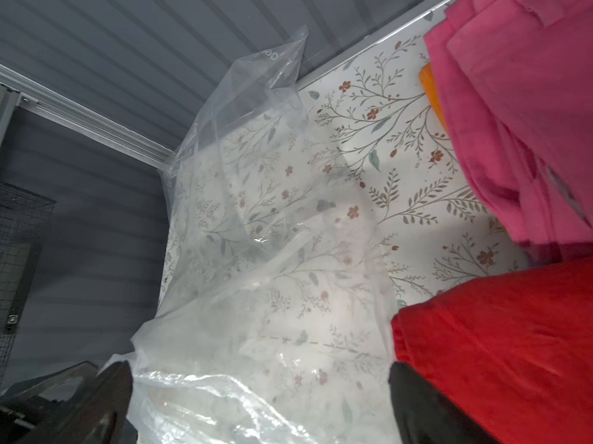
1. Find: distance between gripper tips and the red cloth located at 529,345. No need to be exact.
0.16 metres
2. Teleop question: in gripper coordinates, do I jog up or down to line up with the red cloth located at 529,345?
down
